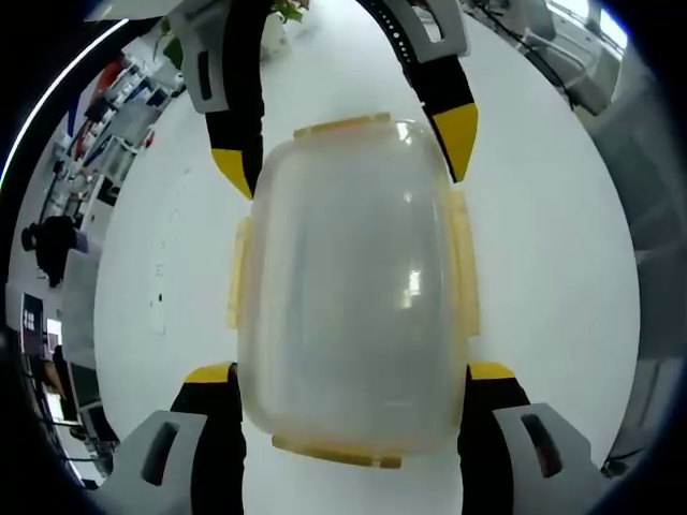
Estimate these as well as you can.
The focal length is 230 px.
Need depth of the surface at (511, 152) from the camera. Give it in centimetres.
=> About 15.8 centimetres.
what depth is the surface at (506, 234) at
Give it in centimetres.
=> About 14.4 centimetres.
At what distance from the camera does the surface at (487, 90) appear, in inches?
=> About 7.2 inches.
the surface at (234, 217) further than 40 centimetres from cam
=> No.
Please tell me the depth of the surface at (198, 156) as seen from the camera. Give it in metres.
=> About 0.291 metres.
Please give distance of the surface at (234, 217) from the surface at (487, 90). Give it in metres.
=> About 0.335 metres.
